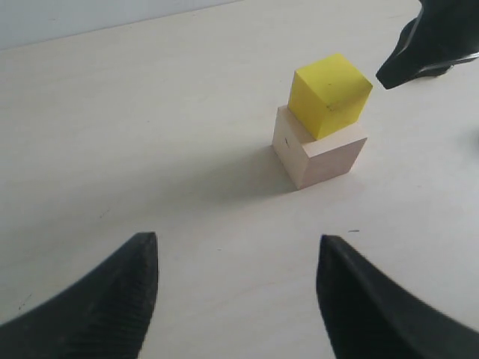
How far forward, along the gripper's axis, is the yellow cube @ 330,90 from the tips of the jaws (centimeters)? About 28.4 centimeters
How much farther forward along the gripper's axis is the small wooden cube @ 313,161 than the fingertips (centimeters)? About 29.4 centimeters
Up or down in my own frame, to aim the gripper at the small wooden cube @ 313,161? Down
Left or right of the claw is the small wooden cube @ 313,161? Right
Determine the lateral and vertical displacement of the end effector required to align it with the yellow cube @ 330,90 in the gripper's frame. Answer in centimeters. 9.4 centimeters to the right, 0.8 centimeters up
